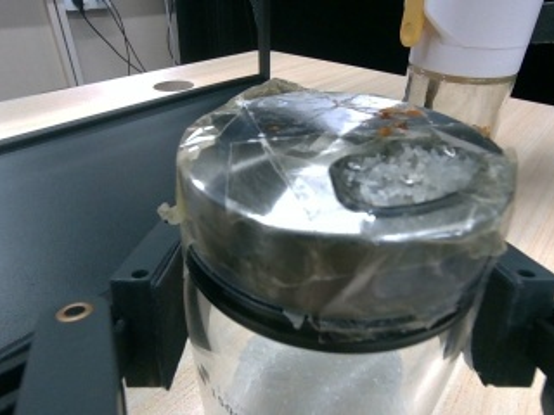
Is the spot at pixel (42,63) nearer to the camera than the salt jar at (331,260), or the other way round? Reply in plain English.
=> In this photo, of the salt jar at (331,260) and the spot at pixel (42,63), the one closer to the camera is the salt jar at (331,260).
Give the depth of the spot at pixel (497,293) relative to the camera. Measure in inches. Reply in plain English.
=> The z-distance from the camera to the spot at pixel (497,293) is 3.1 inches.
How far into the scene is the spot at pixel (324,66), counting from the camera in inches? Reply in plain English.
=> In camera coordinates, the spot at pixel (324,66) has a depth of 23.4 inches.
